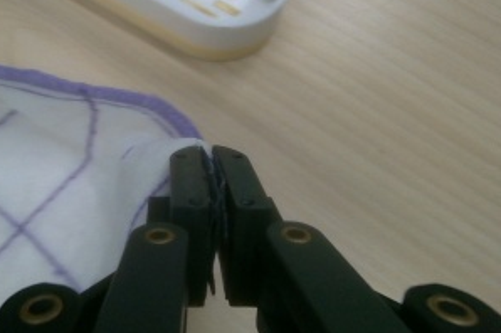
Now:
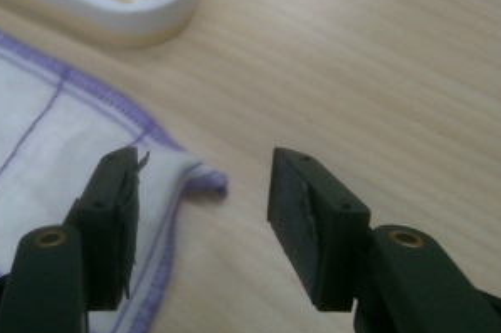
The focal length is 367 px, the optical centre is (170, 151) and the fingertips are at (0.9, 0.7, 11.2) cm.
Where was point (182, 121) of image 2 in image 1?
[256, 138]
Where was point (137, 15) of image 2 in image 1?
[220, 31]
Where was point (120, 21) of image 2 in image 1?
[203, 34]
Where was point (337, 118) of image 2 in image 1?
[410, 151]
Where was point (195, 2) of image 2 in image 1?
[276, 23]
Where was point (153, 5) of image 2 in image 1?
[239, 23]
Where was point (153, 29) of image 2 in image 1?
[234, 45]
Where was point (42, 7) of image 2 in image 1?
[127, 12]
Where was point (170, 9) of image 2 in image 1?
[254, 29]
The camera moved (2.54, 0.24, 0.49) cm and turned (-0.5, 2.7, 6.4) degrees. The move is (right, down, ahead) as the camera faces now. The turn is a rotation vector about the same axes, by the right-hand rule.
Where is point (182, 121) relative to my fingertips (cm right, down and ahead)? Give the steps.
Match in image 1: (256, 138)
Lens distortion: small
With the camera's turn undone = (256, 138) rotated by (0.5, -2.7, -6.4) degrees = (236, 126)
Shift in x = 236 - 182 = 54 px
Pixels from centre = 236 - 170 = 66 px
Depth = (focal length * move right - pixels from centre * move ahead) / shift = (367 * 2.54 - 66 * 0.49) / 54 = (932.18 - 32.34) / 54 = 899.84 / 54 = 16.7 cm
Right of the camera = (x - centre x) * depth / focal length = (182 - 170) * 16.7 / 367 = 0.5 cm
Down from the camera = (y - centre y) * depth / focal length = (121 - 151) * 16.7 / 367 = -1.4 cm
Offset = (right, down, depth) - fingertips = (0.5, -1.4, 16.7) - (0.9, 0.7, 11.2) = (-0.4, -2.1, 5.5) cm
Between the fingers? no
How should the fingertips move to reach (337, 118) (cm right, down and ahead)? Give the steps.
Match in image 1: (410, 151)
Lens distortion: small
With the camera's turn undone = (410, 151) rotated by (0.5, -2.7, -6.4) degrees = (385, 123)
Shift in x = 385 - 337 = 48 px
Pixels from centre = 385 - 170 = 215 px
Depth = (focal length * move right - pixels from centre * move ahead) / shift = (367 * 2.54 - 215 * 0.49) / 48 = (932.18 - 105.35) / 48 = 826.83 / 48 = 17.2 cm
Right of the camera = (x - centre x) * depth / focal length = (337 - 170) * 17.2 / 367 = 7.8 cm
Down from the camera = (y - centre y) * depth / focal length = (118 - 151) * 17.2 / 367 = -1.5 cm
Offset = (right, down, depth) - fingertips = (7.8, -1.5, 17.2) - (0.9, 0.7, 11.2) = (6.9, -2.2, 6.0) cm
Between the fingers? no
